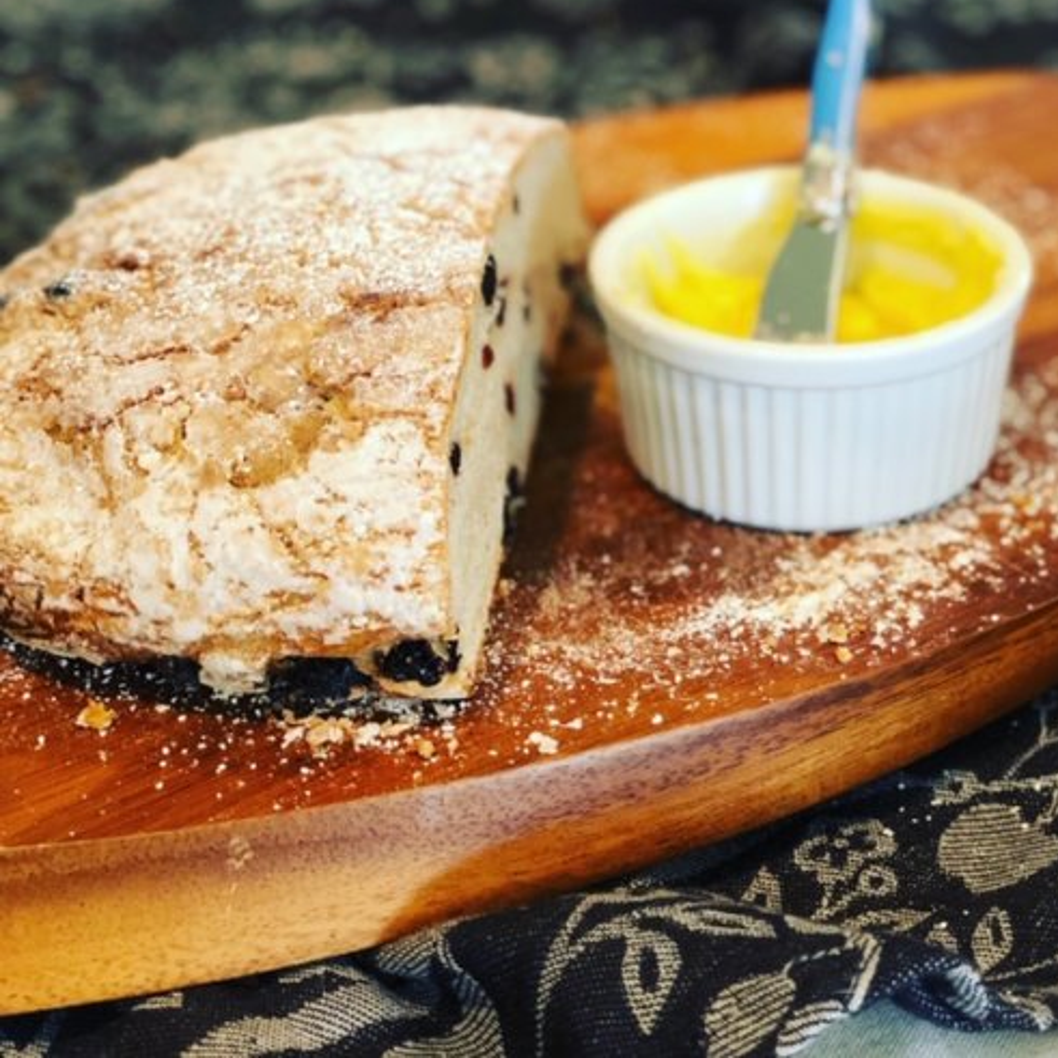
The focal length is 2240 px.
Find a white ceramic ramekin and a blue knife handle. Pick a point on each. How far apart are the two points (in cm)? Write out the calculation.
White ceramic ramekin: at (802, 393), depth ≈ 47.2 cm
Blue knife handle: at (841, 50), depth ≈ 50.5 cm
Gap in the image plane ≈ 7.9 cm
Depth gap = 50.5 - 47.2 = 3.3 cm
Distance = sqrt(gap in the image plane^2 + depth gap^2) = sqrt(7.9^2 + 3.3^2) = 8.6 cm
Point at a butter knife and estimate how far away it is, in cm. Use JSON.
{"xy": [824, 164], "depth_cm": 51.0}
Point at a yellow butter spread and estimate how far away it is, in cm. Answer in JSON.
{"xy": [878, 272], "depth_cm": 53.1}
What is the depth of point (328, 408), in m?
0.43
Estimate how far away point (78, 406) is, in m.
0.44
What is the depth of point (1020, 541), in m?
0.48
